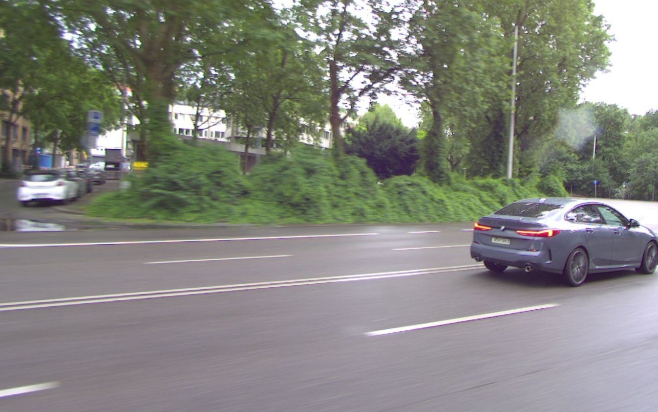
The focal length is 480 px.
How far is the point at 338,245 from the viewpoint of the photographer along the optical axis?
12174 millimetres

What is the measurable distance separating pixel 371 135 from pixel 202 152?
86.3 ft

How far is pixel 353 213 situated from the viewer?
21.8 meters

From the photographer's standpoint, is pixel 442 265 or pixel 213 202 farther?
pixel 213 202

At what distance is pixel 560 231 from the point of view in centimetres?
767

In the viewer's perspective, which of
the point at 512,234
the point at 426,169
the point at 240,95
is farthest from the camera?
the point at 240,95

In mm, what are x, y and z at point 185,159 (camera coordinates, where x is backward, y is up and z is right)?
(-19624, 1801, -5740)

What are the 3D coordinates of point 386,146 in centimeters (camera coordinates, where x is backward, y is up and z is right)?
(-4603, 549, 556)

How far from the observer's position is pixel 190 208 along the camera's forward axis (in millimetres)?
18715

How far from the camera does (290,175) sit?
2047 cm

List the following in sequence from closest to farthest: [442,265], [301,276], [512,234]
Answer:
[512,234], [301,276], [442,265]

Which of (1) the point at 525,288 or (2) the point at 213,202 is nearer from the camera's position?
(1) the point at 525,288

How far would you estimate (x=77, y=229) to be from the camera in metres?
14.1

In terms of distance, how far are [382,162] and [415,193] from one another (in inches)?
910

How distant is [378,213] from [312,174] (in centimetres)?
367

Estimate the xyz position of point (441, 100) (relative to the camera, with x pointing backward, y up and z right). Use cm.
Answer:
(-2921, 624, 693)

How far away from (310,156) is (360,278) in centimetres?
1438

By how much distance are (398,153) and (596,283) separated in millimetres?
38845

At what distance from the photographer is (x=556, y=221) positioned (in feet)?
25.1

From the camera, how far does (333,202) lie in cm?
2195

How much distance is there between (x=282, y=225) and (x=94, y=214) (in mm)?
7309

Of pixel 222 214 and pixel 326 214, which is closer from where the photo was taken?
pixel 222 214

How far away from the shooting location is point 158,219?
17.7 metres
